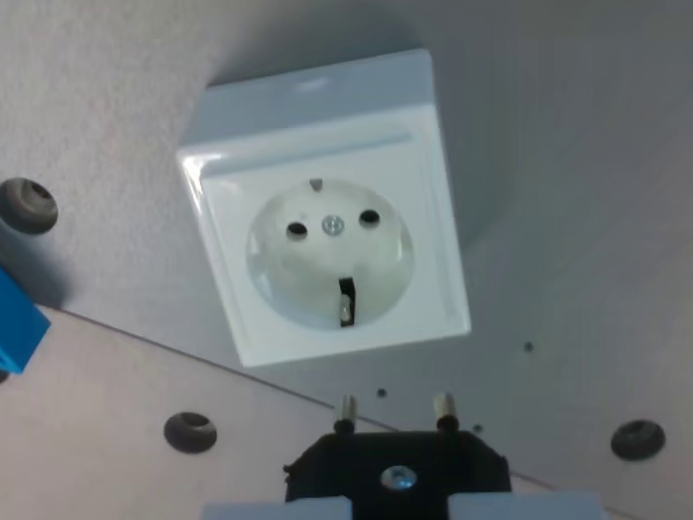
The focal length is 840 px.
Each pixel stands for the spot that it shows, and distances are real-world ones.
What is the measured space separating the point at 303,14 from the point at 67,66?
0.06 m

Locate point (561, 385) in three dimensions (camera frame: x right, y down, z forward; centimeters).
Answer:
(6.9, 4.0, 27.6)

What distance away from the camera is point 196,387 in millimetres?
280

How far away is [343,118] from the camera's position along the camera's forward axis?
0.631 feet

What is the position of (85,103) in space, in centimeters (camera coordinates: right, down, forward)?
(-6.9, -4.1, 24.0)

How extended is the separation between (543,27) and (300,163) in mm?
78

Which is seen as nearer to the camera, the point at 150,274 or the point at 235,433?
the point at 150,274

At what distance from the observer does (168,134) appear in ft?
0.79

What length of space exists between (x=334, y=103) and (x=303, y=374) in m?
0.10

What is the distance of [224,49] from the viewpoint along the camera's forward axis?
23.1 centimetres

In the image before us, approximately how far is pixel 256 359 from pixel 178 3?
0.09 m

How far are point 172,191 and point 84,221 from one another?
1.10 inches

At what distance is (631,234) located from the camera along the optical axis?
251 millimetres

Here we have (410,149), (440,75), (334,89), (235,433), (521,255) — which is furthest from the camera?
(235,433)

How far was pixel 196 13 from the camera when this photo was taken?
228 millimetres

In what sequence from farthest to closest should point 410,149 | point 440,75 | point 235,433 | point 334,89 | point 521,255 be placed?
point 235,433, point 521,255, point 440,75, point 334,89, point 410,149

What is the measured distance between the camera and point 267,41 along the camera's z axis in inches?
9.05

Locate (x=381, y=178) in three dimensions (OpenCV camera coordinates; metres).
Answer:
(0.008, -0.018, 0.194)

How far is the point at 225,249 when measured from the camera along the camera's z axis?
0.668 feet

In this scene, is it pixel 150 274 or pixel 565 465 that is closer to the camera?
pixel 150 274

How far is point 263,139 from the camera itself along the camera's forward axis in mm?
194

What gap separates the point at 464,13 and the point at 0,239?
14.5 cm
